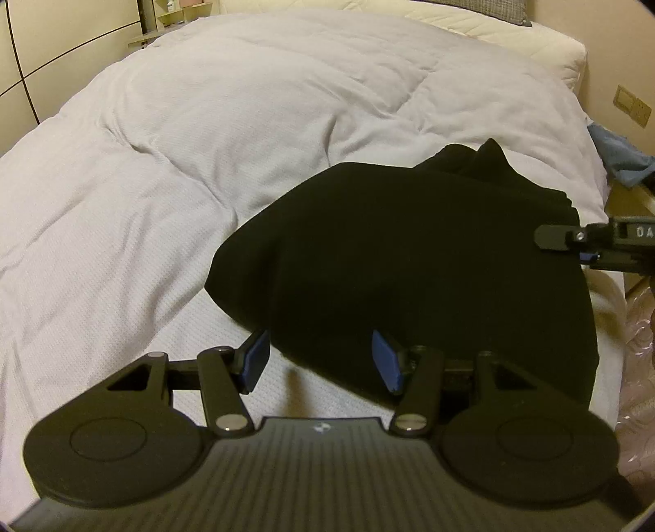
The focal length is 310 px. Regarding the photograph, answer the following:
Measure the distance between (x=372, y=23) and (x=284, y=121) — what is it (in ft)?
1.865

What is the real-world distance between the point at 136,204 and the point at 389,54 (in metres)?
0.554

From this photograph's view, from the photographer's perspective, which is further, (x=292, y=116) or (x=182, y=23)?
(x=182, y=23)

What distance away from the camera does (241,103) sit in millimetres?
359

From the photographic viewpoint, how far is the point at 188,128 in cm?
36.5

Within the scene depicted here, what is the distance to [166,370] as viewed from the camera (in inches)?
3.21

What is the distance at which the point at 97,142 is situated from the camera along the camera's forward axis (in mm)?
418

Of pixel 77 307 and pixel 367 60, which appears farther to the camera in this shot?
pixel 367 60

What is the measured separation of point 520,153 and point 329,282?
14.58 inches

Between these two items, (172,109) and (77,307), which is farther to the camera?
(172,109)

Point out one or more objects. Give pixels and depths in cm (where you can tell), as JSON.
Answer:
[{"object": "black garment", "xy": [409, 262]}, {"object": "white duvet", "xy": [204, 123], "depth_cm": 35.9}]

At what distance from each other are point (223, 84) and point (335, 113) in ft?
0.605

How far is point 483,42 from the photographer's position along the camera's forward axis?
1.847 feet

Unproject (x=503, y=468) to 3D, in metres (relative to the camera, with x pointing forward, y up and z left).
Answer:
(0.041, -0.038, -0.036)

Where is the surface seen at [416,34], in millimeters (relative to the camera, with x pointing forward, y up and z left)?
(575, 593, -247)

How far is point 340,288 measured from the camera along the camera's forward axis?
0.515ft

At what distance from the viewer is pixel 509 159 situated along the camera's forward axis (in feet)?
1.074

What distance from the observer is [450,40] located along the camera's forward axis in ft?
1.872
